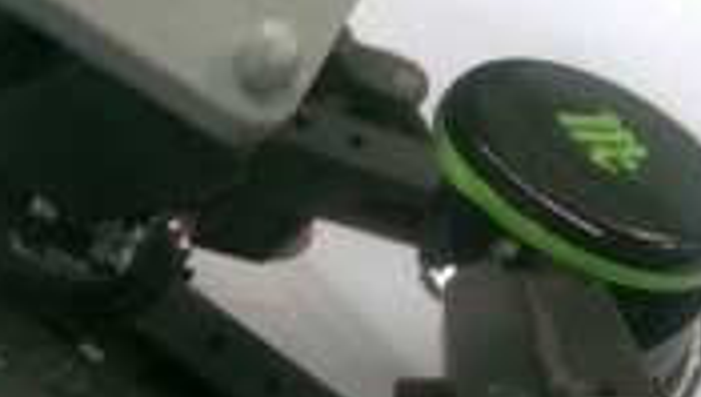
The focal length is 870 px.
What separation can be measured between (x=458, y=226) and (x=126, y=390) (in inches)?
2.32

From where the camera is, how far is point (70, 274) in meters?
0.092

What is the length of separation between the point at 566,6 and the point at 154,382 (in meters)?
0.237

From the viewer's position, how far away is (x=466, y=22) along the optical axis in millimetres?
304

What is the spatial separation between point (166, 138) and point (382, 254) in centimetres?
17.7

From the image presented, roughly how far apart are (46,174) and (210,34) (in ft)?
0.097

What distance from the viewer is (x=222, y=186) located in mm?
78

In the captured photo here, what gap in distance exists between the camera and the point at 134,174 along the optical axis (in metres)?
0.080

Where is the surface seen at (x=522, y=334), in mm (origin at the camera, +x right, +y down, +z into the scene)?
(21, 16, 101)

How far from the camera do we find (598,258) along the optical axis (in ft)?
0.387

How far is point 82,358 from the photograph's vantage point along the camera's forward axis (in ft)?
0.294

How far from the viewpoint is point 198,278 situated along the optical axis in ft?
0.847

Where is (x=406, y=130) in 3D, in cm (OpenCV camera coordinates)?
(1.1, -1.2, 16.4)

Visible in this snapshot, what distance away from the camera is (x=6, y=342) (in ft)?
0.286

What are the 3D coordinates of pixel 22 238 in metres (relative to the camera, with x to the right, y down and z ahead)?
(-0.033, 0.004, 0.091)

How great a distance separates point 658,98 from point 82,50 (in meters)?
0.232

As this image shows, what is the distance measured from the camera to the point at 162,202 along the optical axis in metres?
0.082
